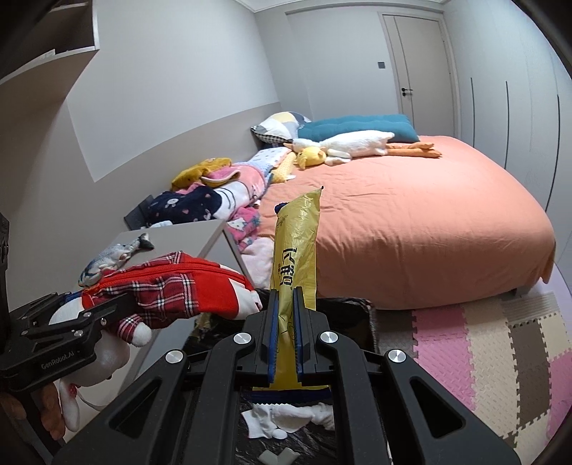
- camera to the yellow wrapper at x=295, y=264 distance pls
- 13 centimeters.
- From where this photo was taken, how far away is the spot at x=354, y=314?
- 34 centimeters.
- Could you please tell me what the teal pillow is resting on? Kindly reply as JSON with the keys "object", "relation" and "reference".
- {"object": "teal pillow", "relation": "on", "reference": "bed"}
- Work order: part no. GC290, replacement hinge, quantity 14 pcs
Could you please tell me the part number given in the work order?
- GC290
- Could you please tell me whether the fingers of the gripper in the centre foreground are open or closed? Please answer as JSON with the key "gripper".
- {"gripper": "closed"}
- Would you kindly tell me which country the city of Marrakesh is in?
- Morocco
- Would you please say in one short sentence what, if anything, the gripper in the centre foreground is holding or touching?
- The gripper is holding a yellow wrapper.
